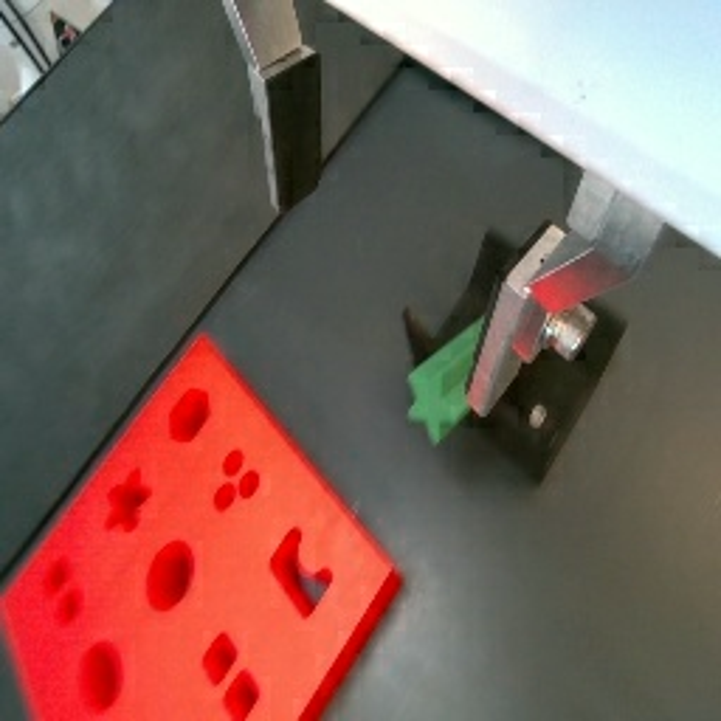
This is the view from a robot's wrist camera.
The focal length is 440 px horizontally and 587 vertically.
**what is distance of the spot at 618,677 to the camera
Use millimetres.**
276 millimeters.

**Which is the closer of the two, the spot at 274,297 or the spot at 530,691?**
The spot at 530,691.

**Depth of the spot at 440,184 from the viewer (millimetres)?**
446 millimeters.

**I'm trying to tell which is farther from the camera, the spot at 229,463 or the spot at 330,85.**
The spot at 330,85.

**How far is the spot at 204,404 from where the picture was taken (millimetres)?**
384 millimeters.

